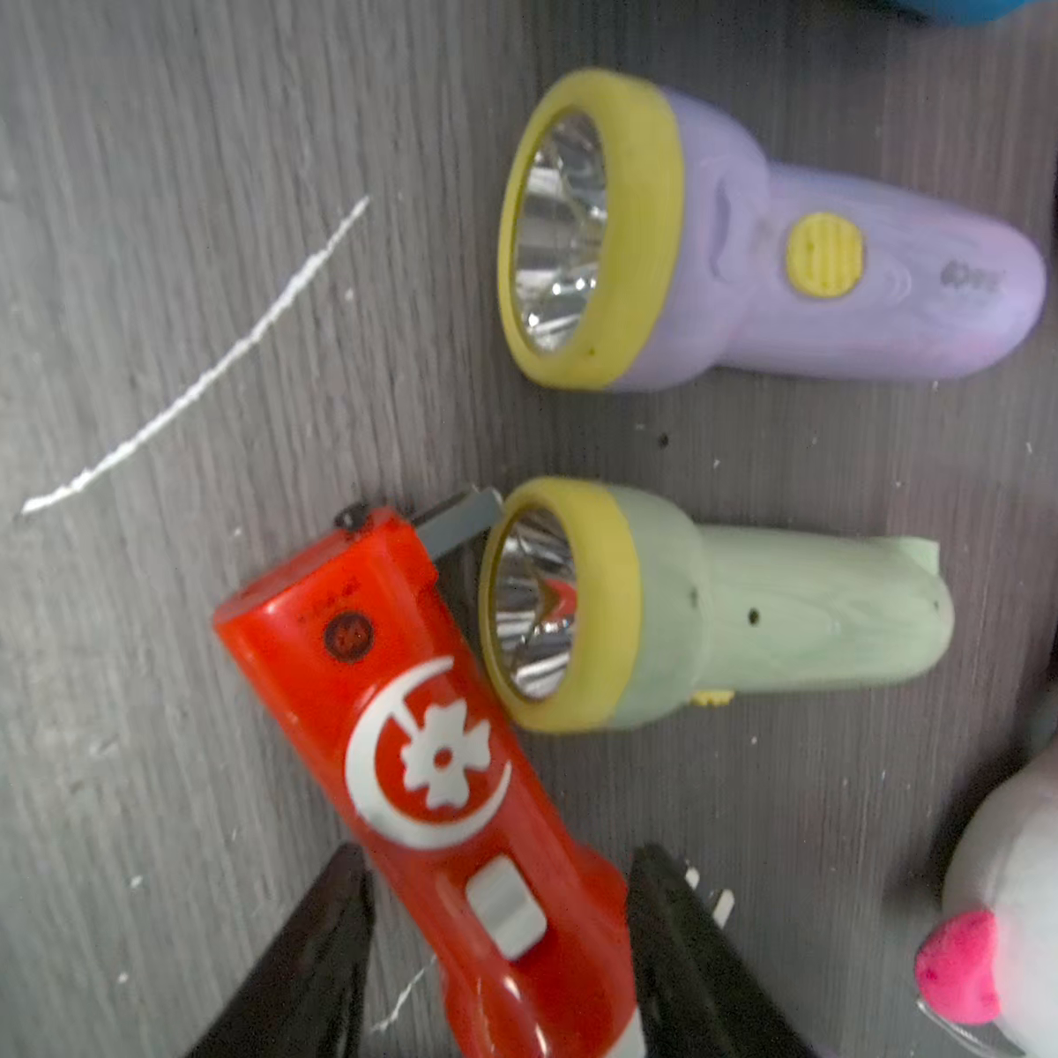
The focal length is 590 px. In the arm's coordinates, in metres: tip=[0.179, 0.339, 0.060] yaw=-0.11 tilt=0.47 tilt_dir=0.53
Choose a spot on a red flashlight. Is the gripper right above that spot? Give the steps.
Red flashlight: pixel (430, 760)
Where the gripper would land: (499, 837)
Gap right in the picture ≈ -0.012 m
Gap up in the picture ≈ 0.016 m
Picture right, in the arm's axes = (cos(yaw), sin(yaw)) = (cos(-0.11), sin(-0.11)) = (0.994, -0.110)
Picture up, in the arm's axes = (-sin(yaw), cos(yaw)) = (0.110, 0.994)
Move = gap right × picture right + gap up × picture up = -0.012 × (0.994, -0.110) + 0.016 × (0.110, 0.994) = (-0.010, 0.017) m
Goal = tip + move = (0.179, 0.339) + (-0.010, 0.017) = (0.169, 0.356) m
Length of the move = √((-0.010)² + 0.017²) = 0.01972 m
Lined up (within 0.02 m)? 0.01972 < 0.02, so yes
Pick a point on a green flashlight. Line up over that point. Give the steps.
Green flashlight: pixel (706, 603)
Where the gripper would land: (499, 837)
Gap right in the picture ≈ 0.035 m
Gap up in the picture ≈ 0.038 m
Picture right, in the arm's axes = (cos(yaw), sin(yaw)) = (cos(-0.11), sin(-0.11)) = (0.994, -0.110)
Picture up, in the arm's axes = (-sin(yaw), cos(yaw)) = (0.110, 0.994)
Move = gap right × picture right + gap up × picture up = 0.035 × (0.994, -0.110) + 0.038 × (0.110, 0.994) = (0.039, 0.034) m
Goal = tip + move = (0.179, 0.339) + (0.039, 0.034) = (0.218, 0.373) m
Length of the move = √(0.039² + 0.034²) = 0.052 m
Lined up before moving (within 0.02 m)? 0.052 ≥ 0.02, so no
